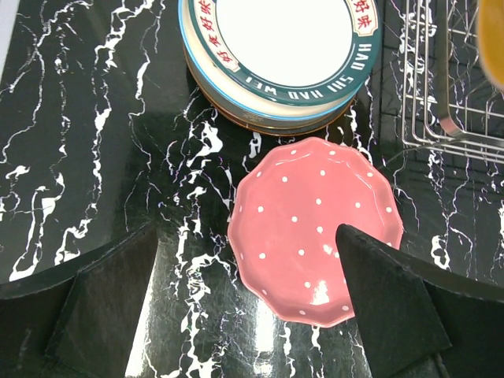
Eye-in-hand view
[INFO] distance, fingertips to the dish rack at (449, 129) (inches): 10
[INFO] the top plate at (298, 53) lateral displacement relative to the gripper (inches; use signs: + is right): 2
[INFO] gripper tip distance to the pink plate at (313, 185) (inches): 8
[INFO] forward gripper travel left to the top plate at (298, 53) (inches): 9
